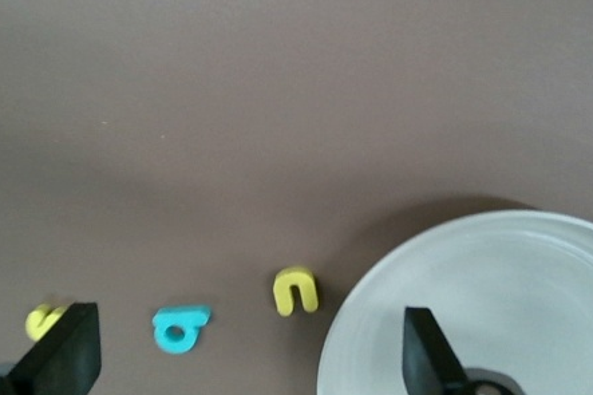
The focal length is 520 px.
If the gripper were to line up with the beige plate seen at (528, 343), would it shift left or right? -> right
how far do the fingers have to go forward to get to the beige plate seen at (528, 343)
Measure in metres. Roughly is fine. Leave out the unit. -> 0.11
